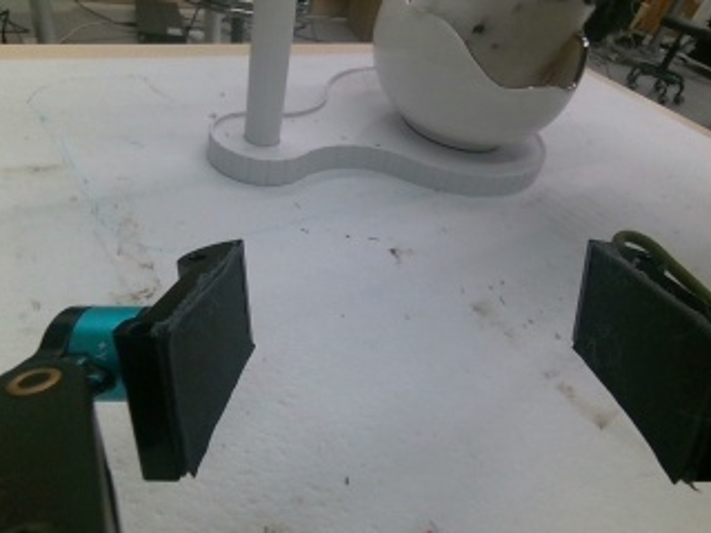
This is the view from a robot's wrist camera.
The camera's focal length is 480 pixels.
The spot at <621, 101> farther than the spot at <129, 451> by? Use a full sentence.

The distance from the camera to the spot at <621, 101> minus the distance to the spot at <129, 451> comes out to 0.423 m.

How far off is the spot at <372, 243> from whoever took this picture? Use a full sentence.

The range from the camera to the spot at <372, 243> is 0.250 m.

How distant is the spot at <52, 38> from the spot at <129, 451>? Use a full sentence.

Measured point to point, the spot at <129, 451> and the spot at <52, 38> are 1.812 m apart.

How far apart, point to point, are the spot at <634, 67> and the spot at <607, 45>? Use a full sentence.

The 3D distance between the spot at <634, 67> and the spot at <607, 45> comes to 0.429 m.

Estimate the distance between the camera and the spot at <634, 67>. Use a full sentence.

From where the picture was taken, the spot at <634, 67> is about 3.319 m away.

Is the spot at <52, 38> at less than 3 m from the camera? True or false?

true

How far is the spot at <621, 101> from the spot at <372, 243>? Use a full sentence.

Between the spot at <621, 101> and the spot at <372, 243>, the distance is 0.480 m.

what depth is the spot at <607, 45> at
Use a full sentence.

The camera sees the spot at <607, 45> at a depth of 3.627 m.

